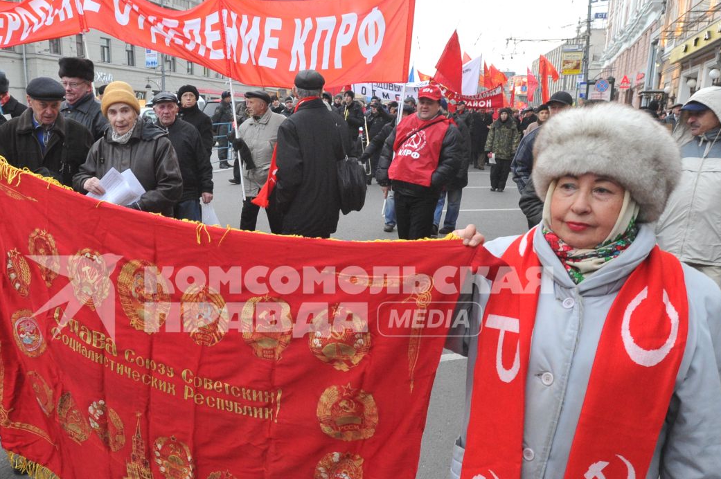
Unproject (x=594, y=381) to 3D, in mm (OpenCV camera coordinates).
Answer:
(536, 334, 1605)

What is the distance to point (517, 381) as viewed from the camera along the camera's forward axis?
5.50 ft

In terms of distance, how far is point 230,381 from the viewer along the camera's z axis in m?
2.20

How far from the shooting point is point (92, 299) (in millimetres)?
2475

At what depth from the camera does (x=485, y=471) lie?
1.74 metres

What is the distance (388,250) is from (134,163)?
2.82 metres

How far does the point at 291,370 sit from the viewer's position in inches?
82.9

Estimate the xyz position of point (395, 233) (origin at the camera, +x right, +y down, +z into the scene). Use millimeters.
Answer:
(457, -59, 9656)

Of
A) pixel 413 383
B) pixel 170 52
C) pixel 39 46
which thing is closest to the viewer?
pixel 413 383

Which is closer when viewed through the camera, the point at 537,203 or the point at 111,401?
the point at 111,401

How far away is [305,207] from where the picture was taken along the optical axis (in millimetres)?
5337

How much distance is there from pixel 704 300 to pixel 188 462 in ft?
5.46

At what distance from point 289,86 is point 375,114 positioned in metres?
10.2

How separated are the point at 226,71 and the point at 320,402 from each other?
6271 mm

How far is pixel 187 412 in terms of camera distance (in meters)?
2.27

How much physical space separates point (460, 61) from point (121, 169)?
554cm

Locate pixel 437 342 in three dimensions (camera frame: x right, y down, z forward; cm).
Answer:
(22, 30, 196)

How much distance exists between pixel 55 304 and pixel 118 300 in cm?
39

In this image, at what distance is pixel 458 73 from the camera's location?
8792 millimetres

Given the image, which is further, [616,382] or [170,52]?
[170,52]

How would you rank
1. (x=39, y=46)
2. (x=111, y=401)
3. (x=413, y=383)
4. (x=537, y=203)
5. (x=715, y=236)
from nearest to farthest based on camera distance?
1. (x=413, y=383)
2. (x=111, y=401)
3. (x=715, y=236)
4. (x=537, y=203)
5. (x=39, y=46)

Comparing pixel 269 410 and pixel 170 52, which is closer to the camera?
pixel 269 410

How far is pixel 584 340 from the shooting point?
1656 mm
